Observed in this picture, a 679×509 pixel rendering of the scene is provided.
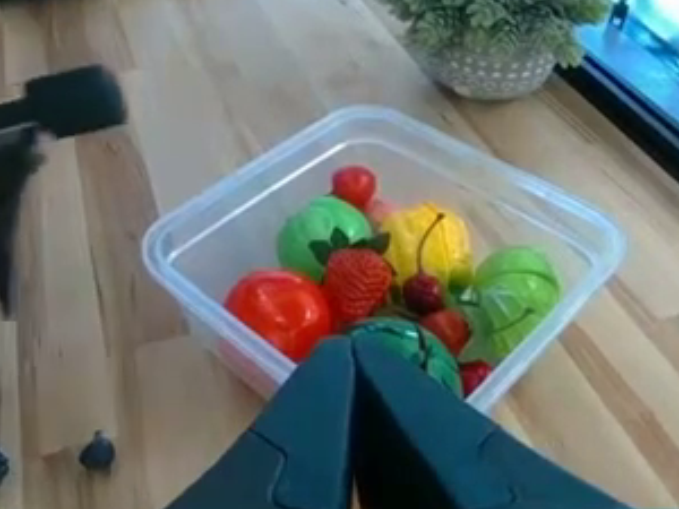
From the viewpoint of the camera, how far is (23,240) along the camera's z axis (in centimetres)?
42.6

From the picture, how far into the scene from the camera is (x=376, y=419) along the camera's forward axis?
85 millimetres

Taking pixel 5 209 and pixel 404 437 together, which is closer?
pixel 404 437

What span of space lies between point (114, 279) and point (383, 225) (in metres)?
0.153

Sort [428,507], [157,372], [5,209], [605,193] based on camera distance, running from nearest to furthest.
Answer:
[428,507] < [5,209] < [157,372] < [605,193]

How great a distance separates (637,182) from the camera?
0.482 m

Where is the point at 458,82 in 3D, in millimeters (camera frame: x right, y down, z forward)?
(82, -121, 525)

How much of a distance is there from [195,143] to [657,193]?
0.984ft

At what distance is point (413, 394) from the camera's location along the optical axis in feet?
0.278

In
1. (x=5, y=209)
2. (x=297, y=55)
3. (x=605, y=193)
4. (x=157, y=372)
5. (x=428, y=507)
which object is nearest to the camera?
(x=428, y=507)

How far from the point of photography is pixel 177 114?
525mm

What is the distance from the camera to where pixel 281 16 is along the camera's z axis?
2.091 ft

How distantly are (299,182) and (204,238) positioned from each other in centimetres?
7.1

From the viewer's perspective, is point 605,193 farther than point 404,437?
Yes

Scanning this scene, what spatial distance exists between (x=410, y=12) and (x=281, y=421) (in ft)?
1.503

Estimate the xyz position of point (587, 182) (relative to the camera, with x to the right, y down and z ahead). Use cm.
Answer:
(15.6, -4.6, 48.1)

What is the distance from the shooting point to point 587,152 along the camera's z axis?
50.3 centimetres

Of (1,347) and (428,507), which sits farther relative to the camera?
(1,347)

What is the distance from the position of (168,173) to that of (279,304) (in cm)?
17.7

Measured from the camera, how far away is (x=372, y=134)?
435 mm

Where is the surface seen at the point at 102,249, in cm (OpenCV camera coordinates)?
(-13.8, -0.3, 42.2)

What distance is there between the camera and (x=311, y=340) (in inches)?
13.41

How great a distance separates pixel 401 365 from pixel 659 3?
123.30 inches
